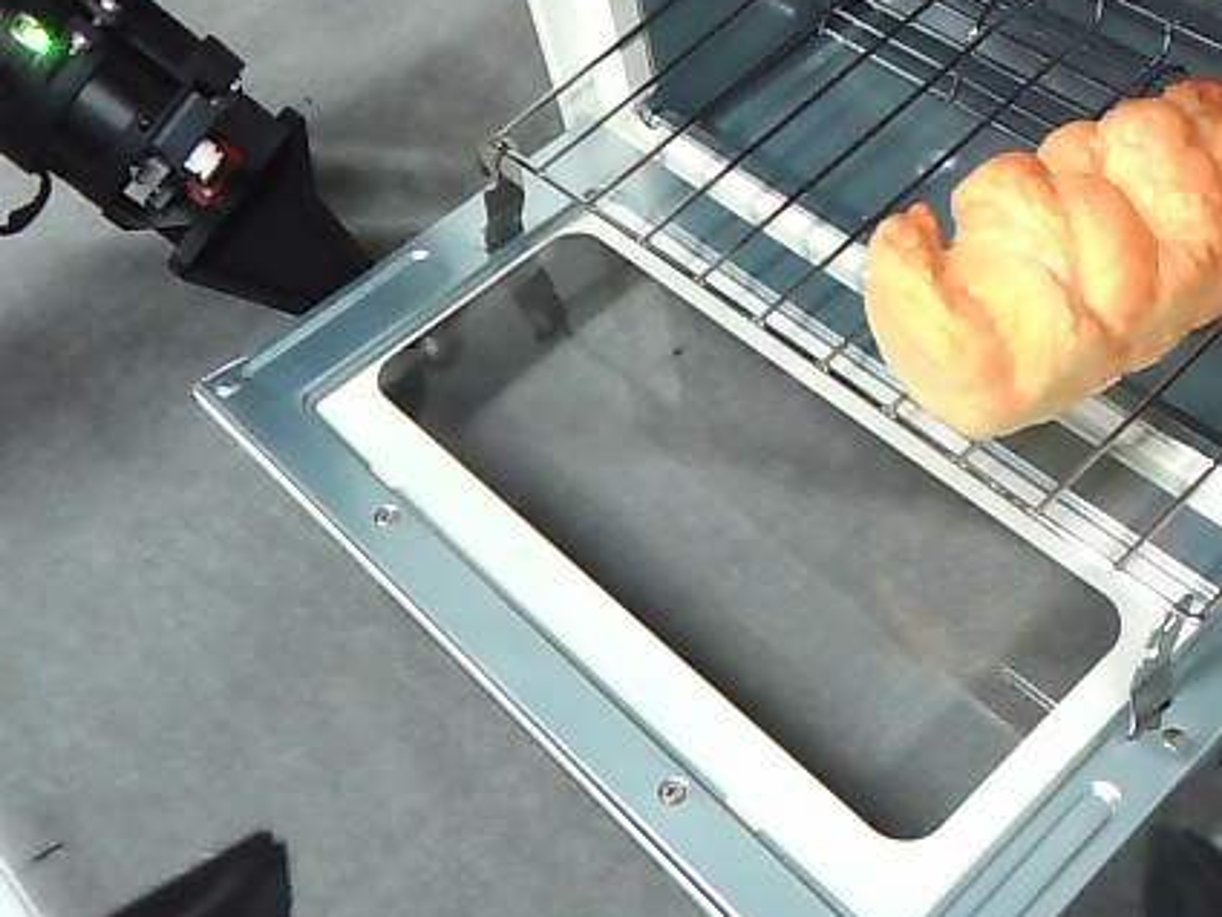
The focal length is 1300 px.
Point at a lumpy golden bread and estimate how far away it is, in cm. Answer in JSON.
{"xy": [1105, 243], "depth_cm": 29.2}
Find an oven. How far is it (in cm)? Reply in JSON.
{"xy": [880, 664], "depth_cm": 38.1}
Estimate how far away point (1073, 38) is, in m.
0.447
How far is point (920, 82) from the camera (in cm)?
46.0
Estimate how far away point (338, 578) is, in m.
0.422
